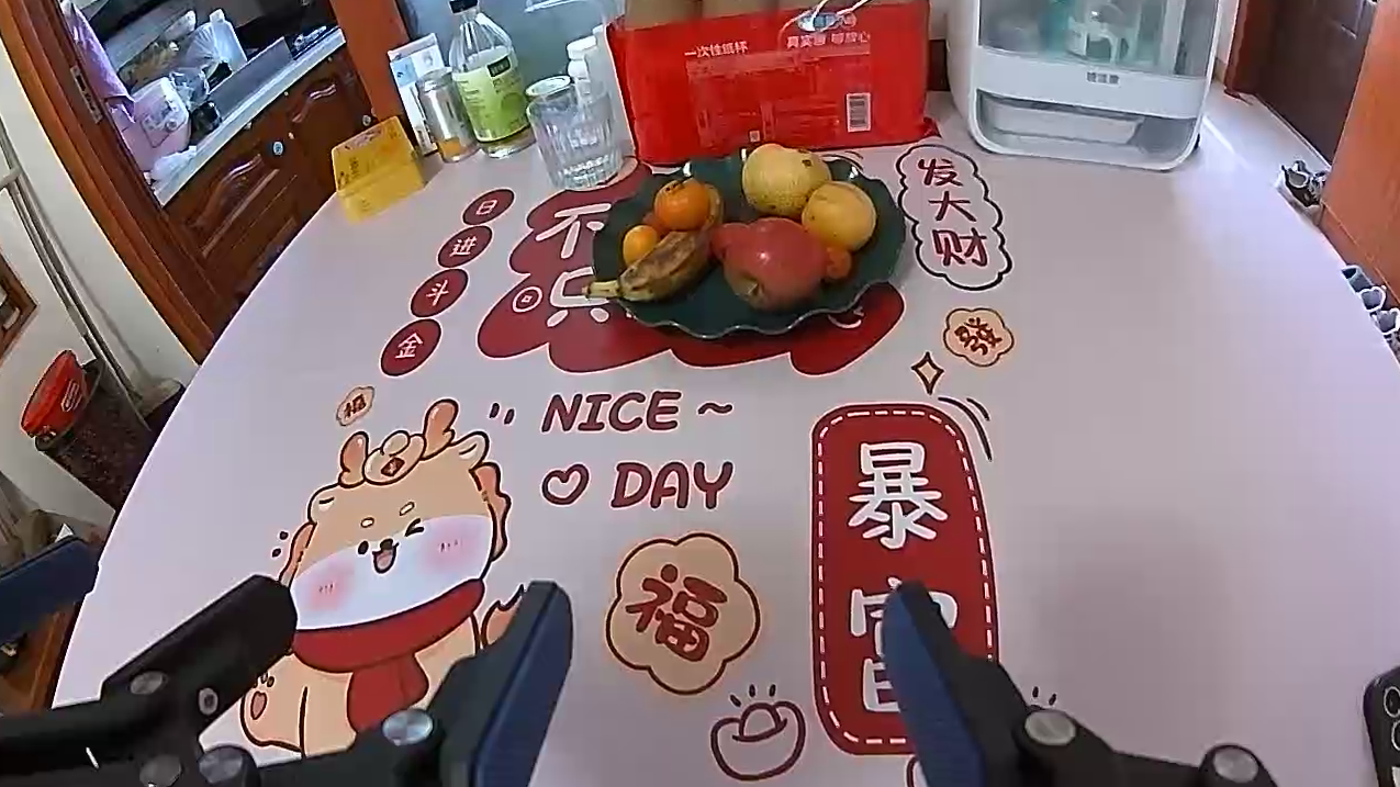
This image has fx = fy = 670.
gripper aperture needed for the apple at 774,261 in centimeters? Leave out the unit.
7.0
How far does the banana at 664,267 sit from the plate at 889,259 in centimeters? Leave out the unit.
15.8
